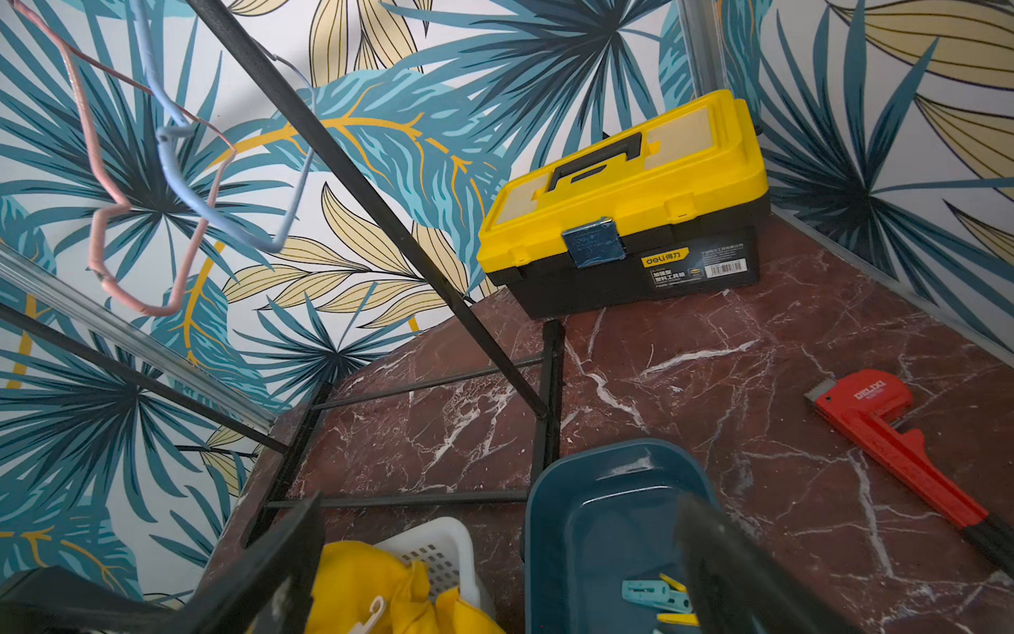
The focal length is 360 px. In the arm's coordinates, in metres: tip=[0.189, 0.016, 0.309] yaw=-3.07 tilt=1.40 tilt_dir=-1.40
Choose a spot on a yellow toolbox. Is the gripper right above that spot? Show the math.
Yellow toolbox: at (631, 221)
Where the gripper would land: below the image
Error right in the image ≈ 0.091 m
Error up in the image ≈ 0.341 m
Image right, in the arm's axes = (cos(yaw), sin(yaw)) = (cos(-3.07), sin(-3.07)) = (-0.997, -0.072)
Image up, in the arm's axes = (-sin(yaw), cos(yaw)) = (0.072, -0.997)
Move = error right × image right + error up × image up = 0.091 × (-0.997, -0.072) + 0.341 × (0.072, -0.997) = (-0.066, -0.347) m
Goal = tip + move = (0.189, 0.016) + (-0.066, -0.347) = (0.123, -0.331) m
Distance to move = √((-0.066)² + (-0.347)²) = 0.353 m
Lined up (within 0.02 m)? 0.353 ≥ 0.02, so no
